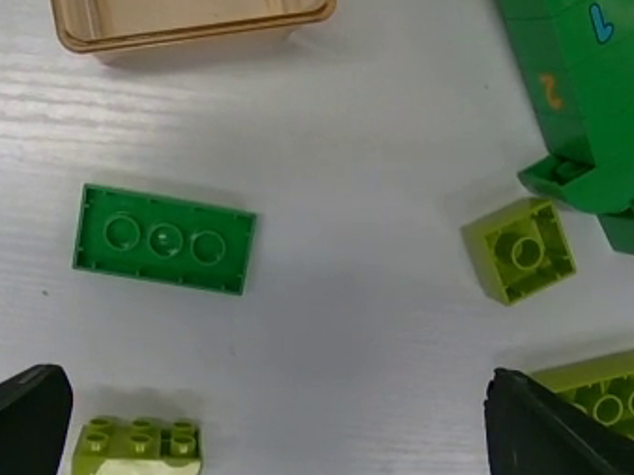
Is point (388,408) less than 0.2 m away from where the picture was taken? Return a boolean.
False

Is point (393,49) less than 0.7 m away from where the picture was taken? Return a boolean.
True

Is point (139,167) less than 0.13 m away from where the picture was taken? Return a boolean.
False

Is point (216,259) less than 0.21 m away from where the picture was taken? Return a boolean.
False

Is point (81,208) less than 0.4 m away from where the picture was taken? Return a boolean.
True

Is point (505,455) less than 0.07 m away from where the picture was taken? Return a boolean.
False

